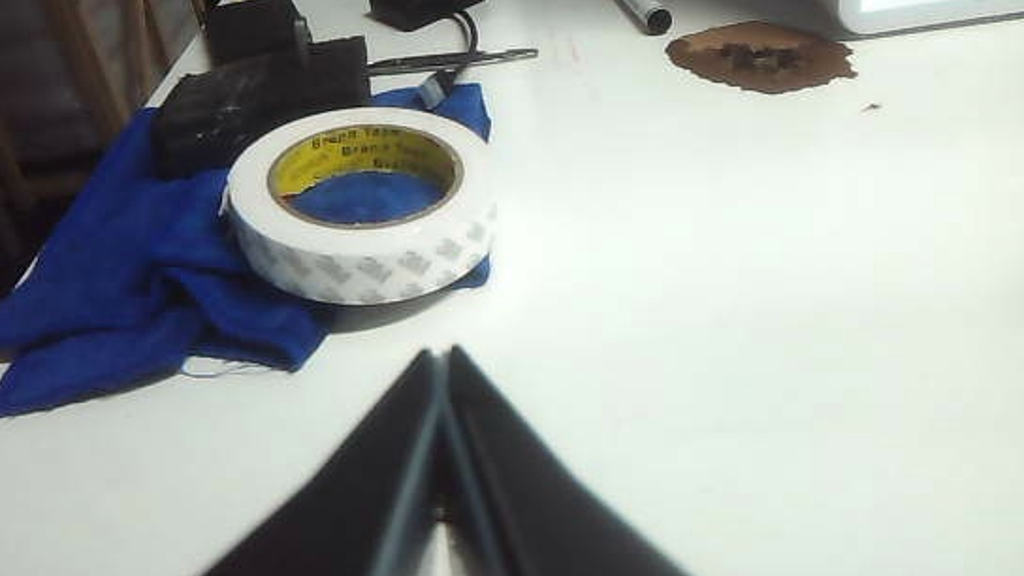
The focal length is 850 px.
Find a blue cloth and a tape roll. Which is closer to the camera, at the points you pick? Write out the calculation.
Blue cloth: pixel (144, 285), depth: about 35.1 cm
Tape roll: pixel (407, 256), depth: about 31.2 cm
Compare the depths: 31.2 < 35.1
Answer: tape roll
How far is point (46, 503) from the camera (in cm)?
28.8
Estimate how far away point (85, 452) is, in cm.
30.4
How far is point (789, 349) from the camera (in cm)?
29.3
